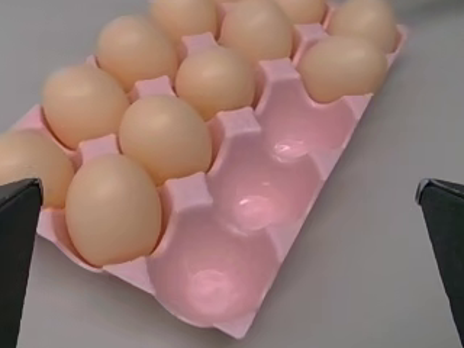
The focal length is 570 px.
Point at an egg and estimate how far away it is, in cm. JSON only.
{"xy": [113, 202], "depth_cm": 21.4}
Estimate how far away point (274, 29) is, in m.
0.29
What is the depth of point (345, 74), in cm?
27.1
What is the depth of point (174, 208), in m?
0.23
